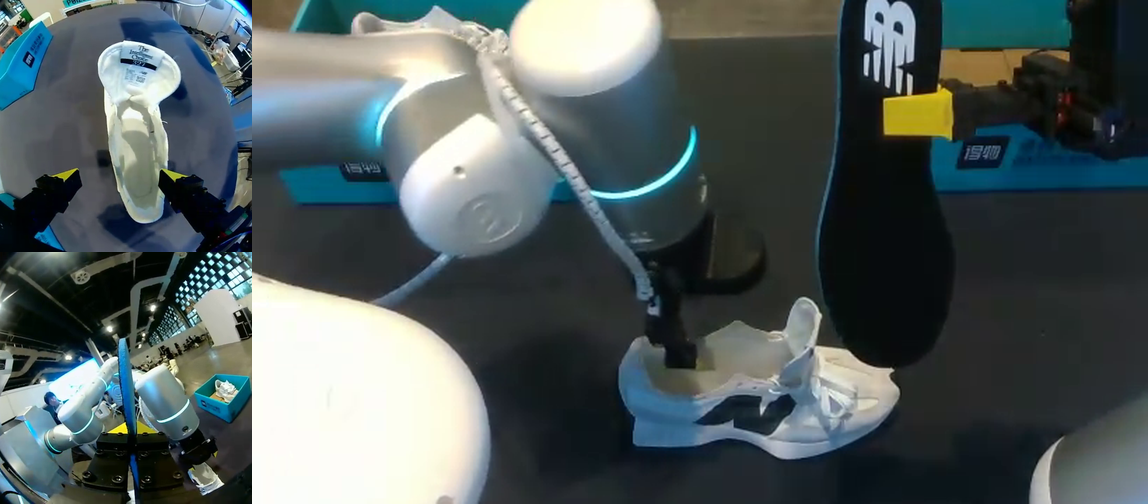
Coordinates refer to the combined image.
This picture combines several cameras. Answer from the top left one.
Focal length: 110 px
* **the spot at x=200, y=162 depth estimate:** 21 cm
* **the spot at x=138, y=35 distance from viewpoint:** 30 cm
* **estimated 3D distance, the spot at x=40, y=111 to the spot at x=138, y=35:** 41 cm
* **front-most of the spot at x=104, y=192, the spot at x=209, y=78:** the spot at x=104, y=192
